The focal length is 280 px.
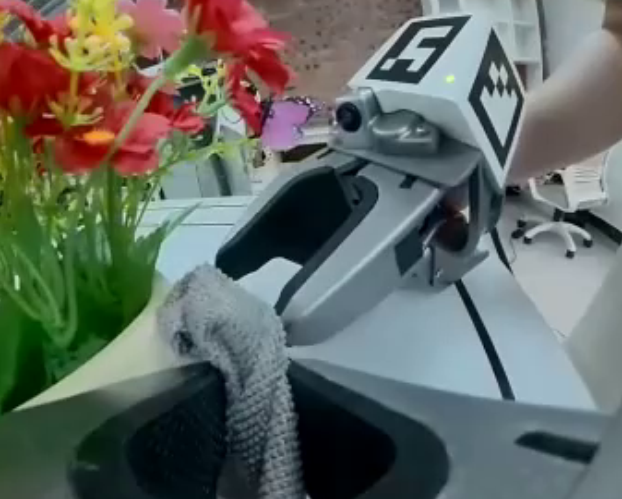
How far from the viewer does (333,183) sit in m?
0.17

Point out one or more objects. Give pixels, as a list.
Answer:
- grey knitted cloth [239,365]

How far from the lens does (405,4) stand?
2100 mm

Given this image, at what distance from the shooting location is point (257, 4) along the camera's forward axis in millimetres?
2159

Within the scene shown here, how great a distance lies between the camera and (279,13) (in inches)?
86.75

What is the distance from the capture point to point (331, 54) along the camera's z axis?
238.8 cm

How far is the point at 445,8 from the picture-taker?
186.8cm
